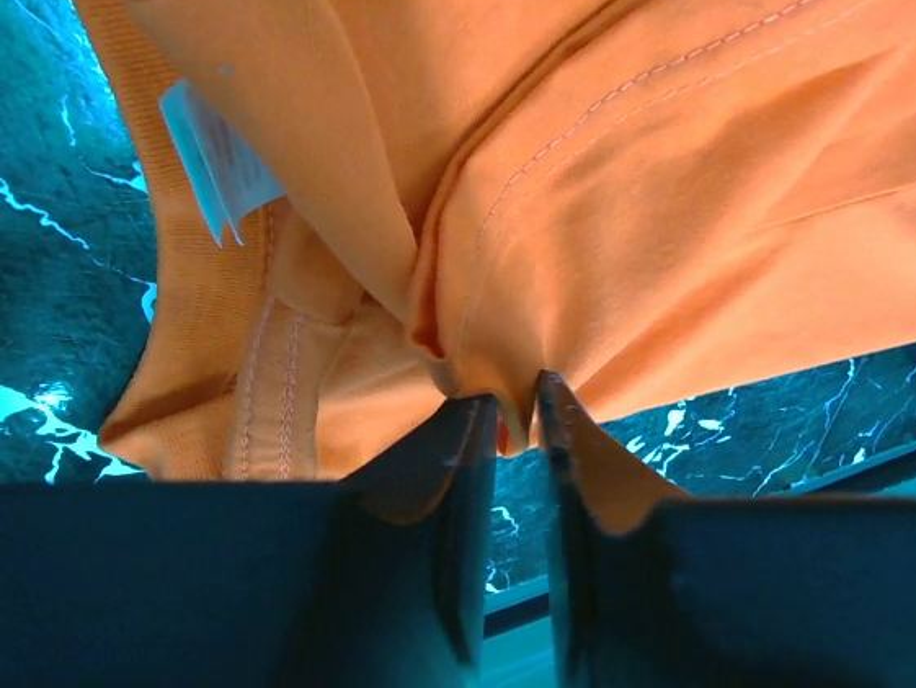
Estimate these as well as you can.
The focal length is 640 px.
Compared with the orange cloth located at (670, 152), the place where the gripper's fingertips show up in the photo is lower.
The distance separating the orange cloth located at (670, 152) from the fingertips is 6.2 centimeters.
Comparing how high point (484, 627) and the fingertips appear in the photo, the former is lower.
